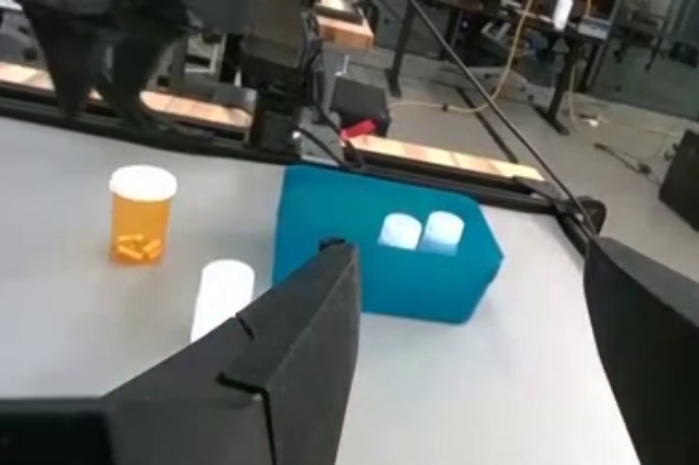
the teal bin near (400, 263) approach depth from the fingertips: 13.1 inches
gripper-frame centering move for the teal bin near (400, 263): 1.5 inches left, 7.1 inches down
